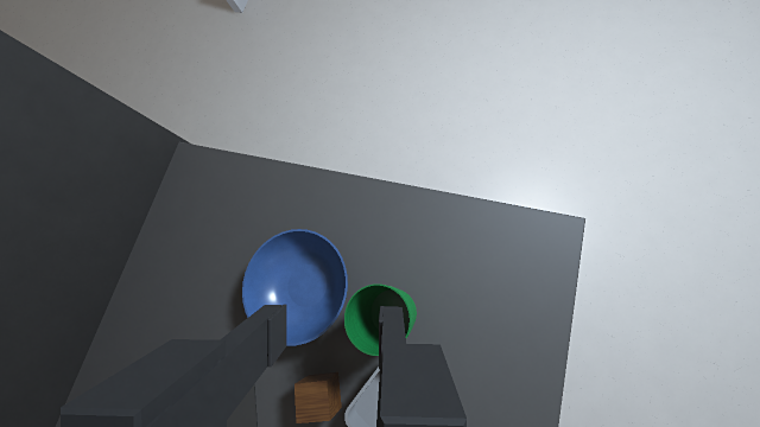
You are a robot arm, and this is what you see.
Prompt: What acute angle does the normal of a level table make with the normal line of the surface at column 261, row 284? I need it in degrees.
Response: 53

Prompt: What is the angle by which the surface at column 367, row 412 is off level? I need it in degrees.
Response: 1

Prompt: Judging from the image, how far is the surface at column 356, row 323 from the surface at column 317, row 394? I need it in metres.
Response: 0.11

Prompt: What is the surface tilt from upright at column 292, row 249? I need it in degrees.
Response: 45

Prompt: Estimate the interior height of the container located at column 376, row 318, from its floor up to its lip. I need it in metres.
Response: 0.11

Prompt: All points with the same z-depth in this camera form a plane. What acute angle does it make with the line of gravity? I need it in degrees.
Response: 71

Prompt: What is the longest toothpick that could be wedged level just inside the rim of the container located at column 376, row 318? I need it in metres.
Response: 0.07

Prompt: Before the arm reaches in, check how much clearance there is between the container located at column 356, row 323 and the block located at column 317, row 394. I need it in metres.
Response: 0.08

